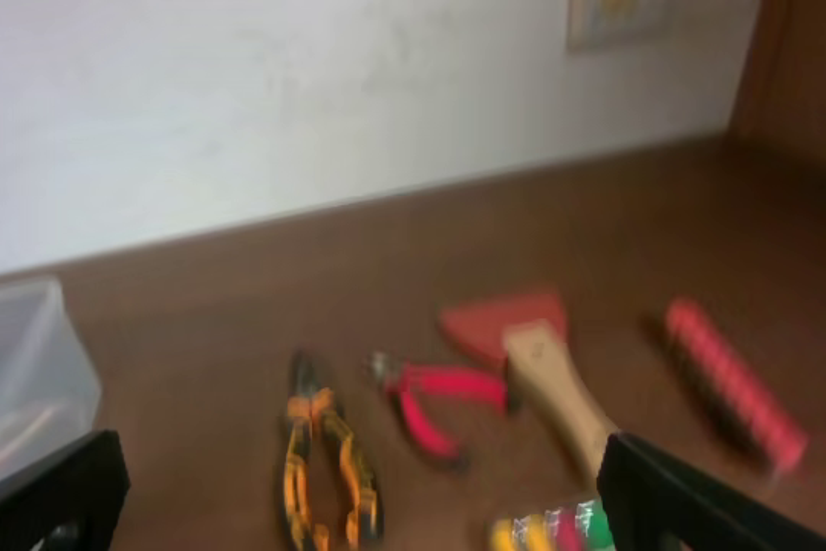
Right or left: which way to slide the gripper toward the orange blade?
right
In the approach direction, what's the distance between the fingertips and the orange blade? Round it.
26cm
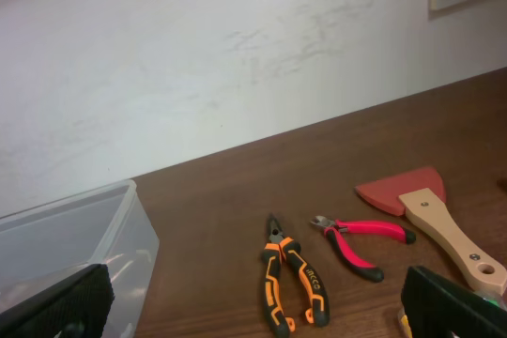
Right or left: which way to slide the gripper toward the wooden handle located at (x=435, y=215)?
right
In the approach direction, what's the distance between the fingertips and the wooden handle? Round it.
18cm
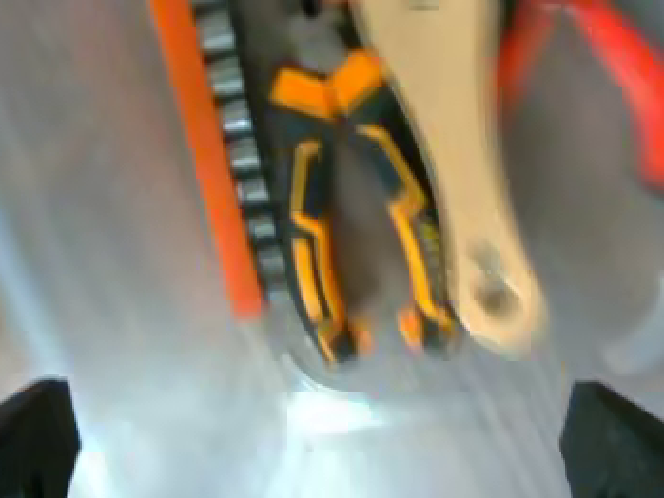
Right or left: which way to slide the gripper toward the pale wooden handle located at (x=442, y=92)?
right
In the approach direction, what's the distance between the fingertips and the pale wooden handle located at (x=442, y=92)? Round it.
11cm
